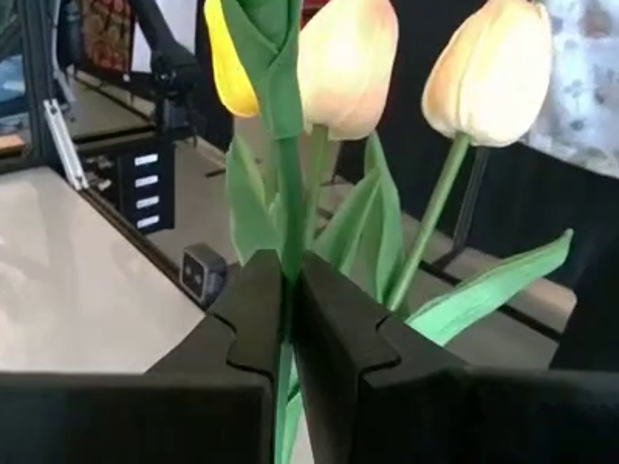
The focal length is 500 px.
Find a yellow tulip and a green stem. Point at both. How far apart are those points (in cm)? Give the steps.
Yellow tulip: pixel (491, 75), depth ≈ 14.3 cm
Green stem: pixel (460, 144), depth ≈ 15.6 cm
Gap in the image plane ≈ 1.9 cm
Depth gap = 15.6 - 14.3 = 1.3 cm
Total distance = sqrt(gap in the image plane^2 + depth gap^2) = sqrt(1.9^2 + 1.3^2) = 2.3 cm
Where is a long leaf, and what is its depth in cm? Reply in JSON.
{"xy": [446, 316], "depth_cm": 15.7}
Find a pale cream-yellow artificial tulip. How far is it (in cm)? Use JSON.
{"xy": [350, 33], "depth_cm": 13.0}
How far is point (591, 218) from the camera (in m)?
1.825
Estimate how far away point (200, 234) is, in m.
2.296
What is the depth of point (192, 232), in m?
2.308
